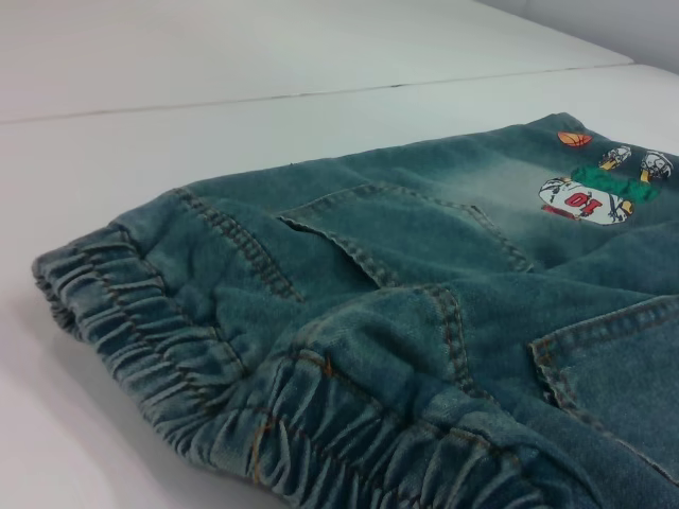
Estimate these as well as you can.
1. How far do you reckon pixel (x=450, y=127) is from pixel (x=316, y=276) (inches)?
11.6 inches.
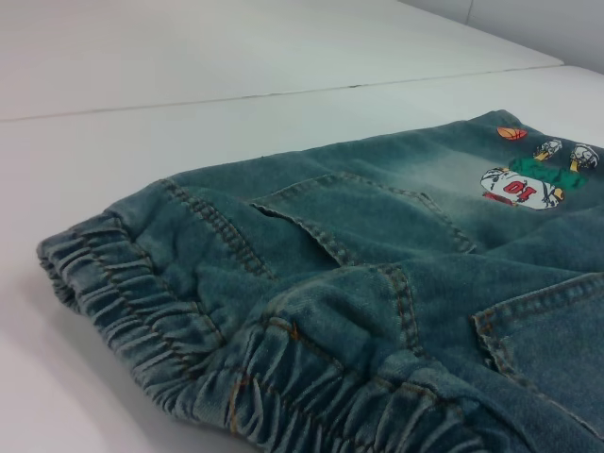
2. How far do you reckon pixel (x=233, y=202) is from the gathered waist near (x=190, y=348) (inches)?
4.5 inches.
